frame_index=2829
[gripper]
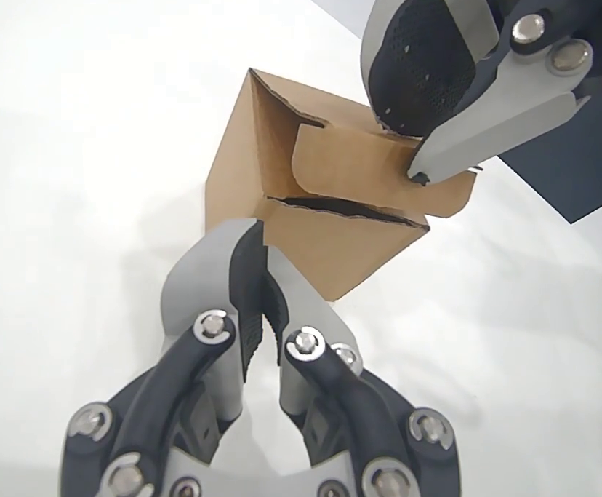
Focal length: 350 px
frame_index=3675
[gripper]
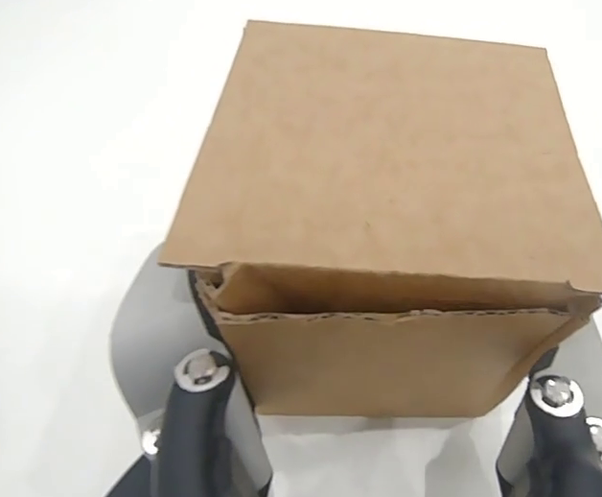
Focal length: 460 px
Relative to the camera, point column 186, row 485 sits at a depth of 0.071 metres.
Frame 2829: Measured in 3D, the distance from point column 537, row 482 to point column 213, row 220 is 0.254 metres.
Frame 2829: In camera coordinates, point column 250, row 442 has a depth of 0.153 metres.
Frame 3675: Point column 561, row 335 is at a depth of 0.088 metres.
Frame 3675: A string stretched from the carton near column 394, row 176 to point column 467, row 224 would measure 0.018 metres.
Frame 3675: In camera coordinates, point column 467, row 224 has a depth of 0.084 metres.
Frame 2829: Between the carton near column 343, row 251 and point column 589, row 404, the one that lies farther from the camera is point column 589, row 404.
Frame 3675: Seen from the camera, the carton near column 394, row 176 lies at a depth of 0.092 metres.
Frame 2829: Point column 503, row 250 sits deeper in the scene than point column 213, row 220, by 0.168 metres.
